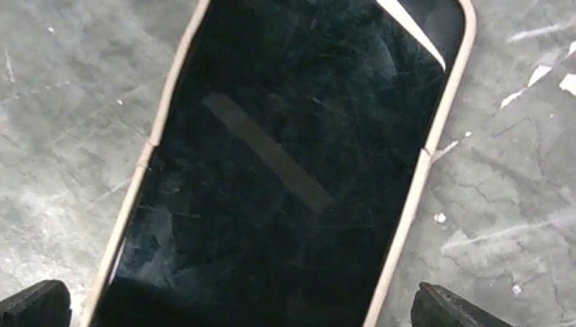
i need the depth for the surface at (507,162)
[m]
0.17
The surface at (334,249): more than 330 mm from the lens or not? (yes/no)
No.
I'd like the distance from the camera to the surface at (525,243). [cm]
17
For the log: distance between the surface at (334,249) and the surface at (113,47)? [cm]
9
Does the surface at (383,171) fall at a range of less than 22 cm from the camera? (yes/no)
Yes.
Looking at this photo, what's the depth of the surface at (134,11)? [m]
0.19
